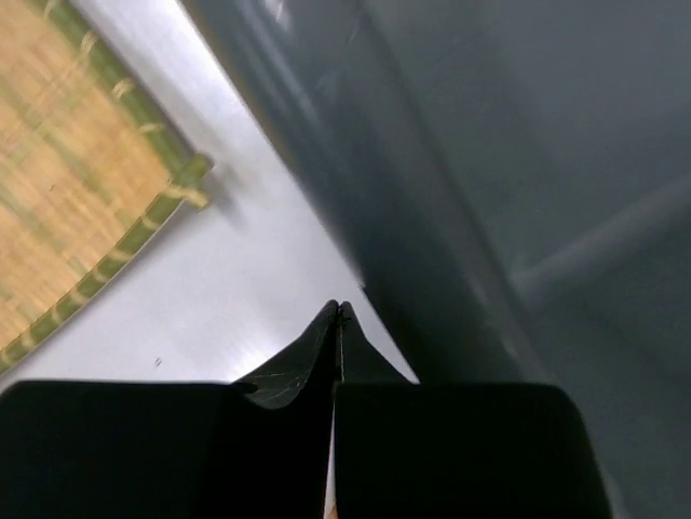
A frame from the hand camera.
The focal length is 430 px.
How far does pixel x=482, y=83 lie from the point of view of this shot?
[a] 39 cm [b] 27 cm [c] 18 cm [d] 12 cm
Answer: c
How far does pixel x=472, y=240 lie from the point of view of this shot?
[a] 67 cm [b] 20 cm [c] 124 cm [d] 37 cm
Answer: b
How far does pixel x=402, y=117 lie from the point of view of this shot?
[a] 18 cm [b] 12 cm
Answer: a
How far does pixel x=660, y=76 lie from the point of view of this shot?
[a] 9 cm [b] 18 cm
Answer: b
How far does pixel x=649, y=415 lie from the point of view of this shot?
[a] 22 cm [b] 11 cm
Answer: a
